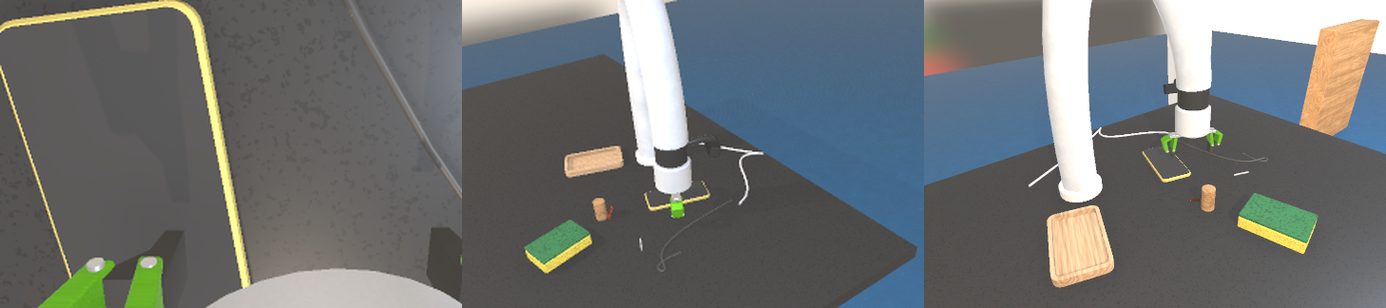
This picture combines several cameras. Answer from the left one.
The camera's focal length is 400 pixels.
what correction lines the end effector up with the phone? horizontal and vertical
Just 6.3 cm left and 3.7 cm up.
